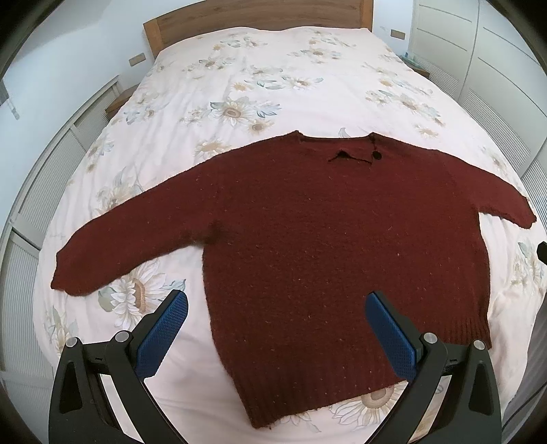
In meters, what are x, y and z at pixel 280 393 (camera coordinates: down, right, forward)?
(0.194, 0.007, 0.194)

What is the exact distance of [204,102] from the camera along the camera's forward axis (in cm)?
54.9

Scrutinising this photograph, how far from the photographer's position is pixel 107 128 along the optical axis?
58.8cm

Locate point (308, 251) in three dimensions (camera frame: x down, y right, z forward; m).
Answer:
(0.029, 0.046, 0.285)

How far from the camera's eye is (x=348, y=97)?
19.95 inches

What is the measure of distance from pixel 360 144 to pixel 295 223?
0.232m

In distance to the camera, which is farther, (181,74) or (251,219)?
(181,74)

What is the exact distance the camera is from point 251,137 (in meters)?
0.423

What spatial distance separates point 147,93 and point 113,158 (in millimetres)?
557

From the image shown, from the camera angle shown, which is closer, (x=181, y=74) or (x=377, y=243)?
(x=377, y=243)

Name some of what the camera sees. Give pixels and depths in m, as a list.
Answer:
- bed (273, 75): 0.636 m

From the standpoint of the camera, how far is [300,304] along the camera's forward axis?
0.252 m

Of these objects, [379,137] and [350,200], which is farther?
[379,137]

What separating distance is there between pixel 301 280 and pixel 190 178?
0.878 feet

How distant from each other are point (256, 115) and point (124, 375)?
545 millimetres

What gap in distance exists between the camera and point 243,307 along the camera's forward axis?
9.94 inches

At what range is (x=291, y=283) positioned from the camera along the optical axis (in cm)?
26.5

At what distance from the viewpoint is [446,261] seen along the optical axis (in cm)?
25.4
